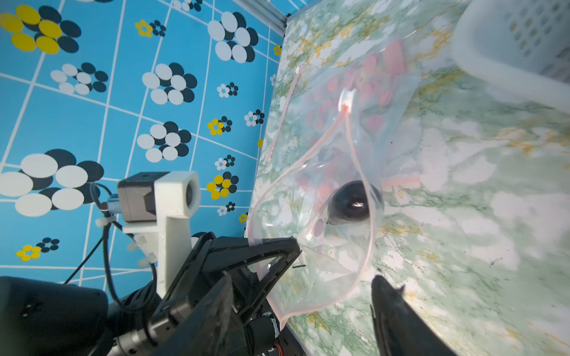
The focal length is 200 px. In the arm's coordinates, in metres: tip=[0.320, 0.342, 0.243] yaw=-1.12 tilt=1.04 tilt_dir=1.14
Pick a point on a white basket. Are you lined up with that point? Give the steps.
White basket: at (511, 36)
Going straight down, the gripper lands at: (436, 254)
Offset right in the picture ≈ 0.102 m
Offset up in the picture ≈ 0.184 m
Picture right, in the arm's axes = (cos(yaw), sin(yaw)) = (cos(-1.12), sin(-1.12)) = (0.436, -0.900)
Picture up, in the arm's axes = (-sin(yaw), cos(yaw)) = (0.900, 0.436)
Move = offset right × picture right + offset up × picture up = 0.102 × (0.436, -0.900) + 0.184 × (0.900, 0.436) = (0.210, -0.012) m
Goal = tip + move = (0.320, 0.342) + (0.210, -0.012) = (0.530, 0.330) m
Distance to move = √(0.210² + (-0.012)²) = 0.210 m
Lined up (within 0.02 m)? 0.210 ≥ 0.02, so no
